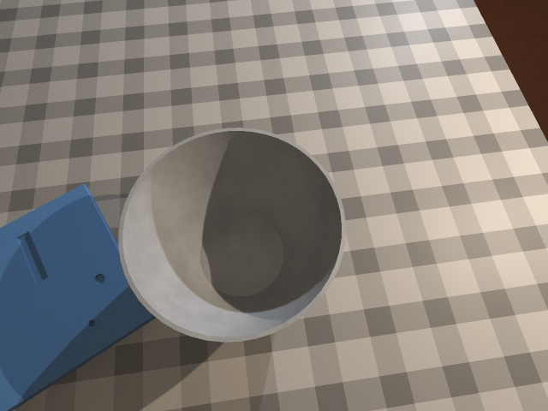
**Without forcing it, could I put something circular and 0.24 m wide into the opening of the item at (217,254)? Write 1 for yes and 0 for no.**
0

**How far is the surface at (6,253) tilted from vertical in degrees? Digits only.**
90

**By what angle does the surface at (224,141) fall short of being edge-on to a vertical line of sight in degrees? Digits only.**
14

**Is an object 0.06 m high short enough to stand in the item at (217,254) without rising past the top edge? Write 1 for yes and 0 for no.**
1

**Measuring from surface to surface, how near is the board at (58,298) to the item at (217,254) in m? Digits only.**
0.04

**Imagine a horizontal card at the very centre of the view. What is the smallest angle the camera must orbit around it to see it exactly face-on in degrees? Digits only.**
23

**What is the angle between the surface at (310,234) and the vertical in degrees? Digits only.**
27

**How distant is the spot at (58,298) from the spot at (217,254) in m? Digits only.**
0.15

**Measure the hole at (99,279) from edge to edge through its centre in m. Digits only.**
0.01

